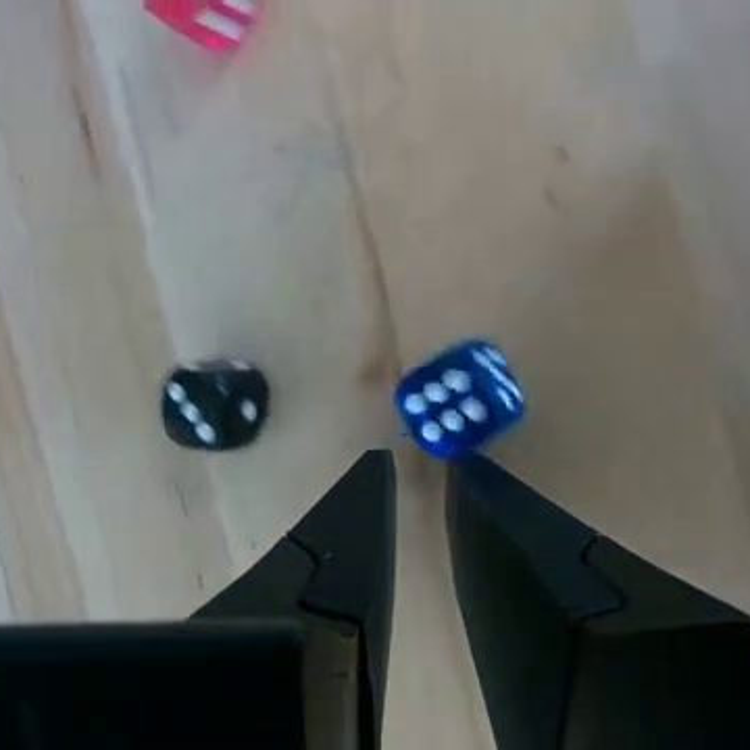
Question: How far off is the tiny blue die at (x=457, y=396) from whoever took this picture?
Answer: 9.9 centimeters.

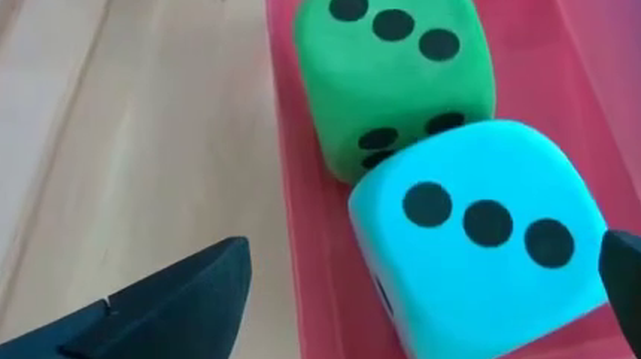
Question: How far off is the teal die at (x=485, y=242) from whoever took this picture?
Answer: 16.4 centimeters.

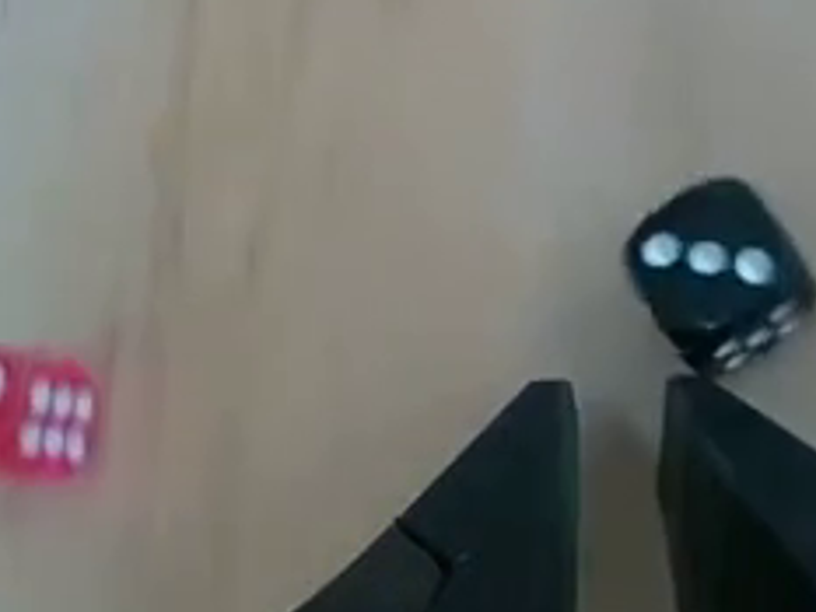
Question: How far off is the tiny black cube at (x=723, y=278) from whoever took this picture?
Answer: 10.3 centimeters.

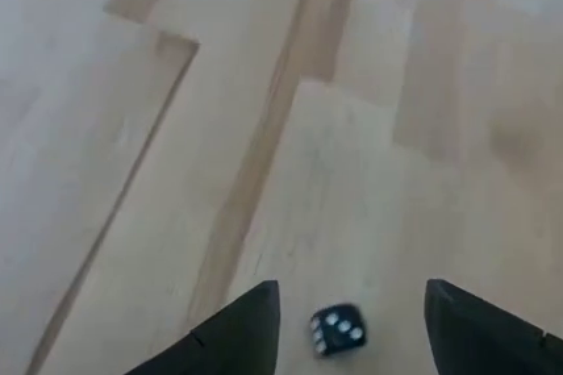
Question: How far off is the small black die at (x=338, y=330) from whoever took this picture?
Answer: 13.1 centimeters.

